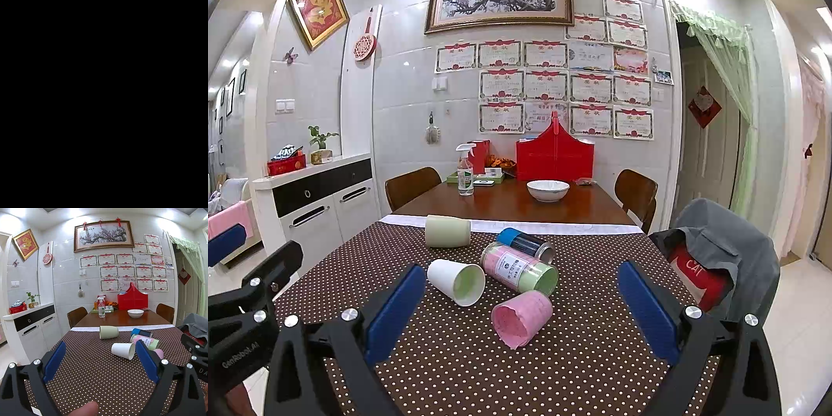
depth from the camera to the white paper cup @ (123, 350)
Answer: 37.0 cm
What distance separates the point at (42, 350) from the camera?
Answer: 114.5 cm
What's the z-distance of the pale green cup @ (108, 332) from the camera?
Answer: 55.0 cm
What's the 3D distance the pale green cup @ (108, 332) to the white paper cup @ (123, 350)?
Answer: 19.1 cm
